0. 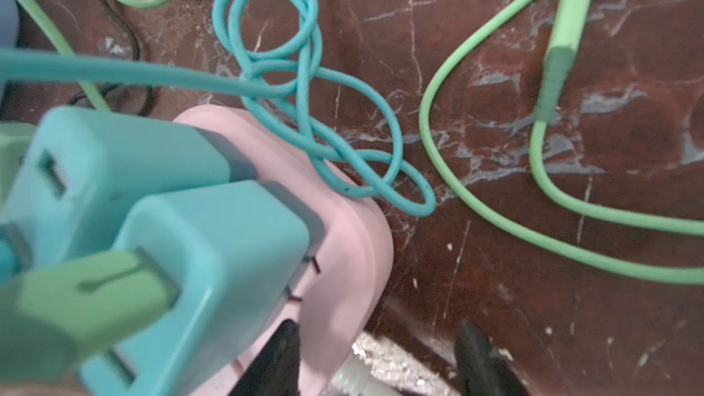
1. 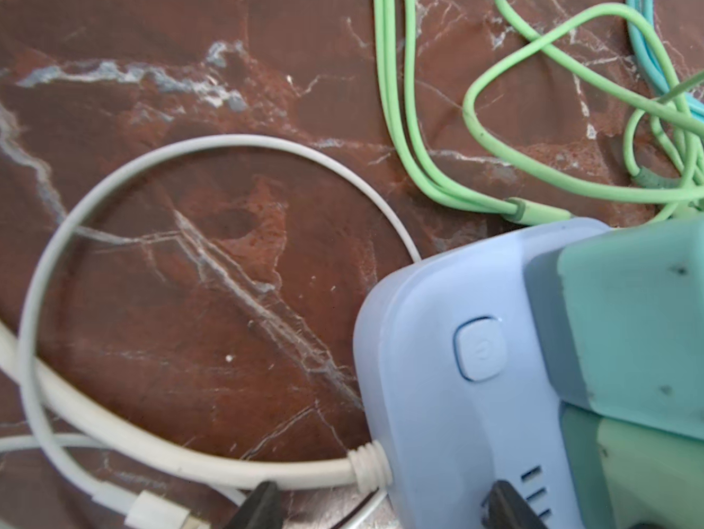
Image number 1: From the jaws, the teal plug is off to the right as seen in the photo.
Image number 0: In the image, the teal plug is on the left.
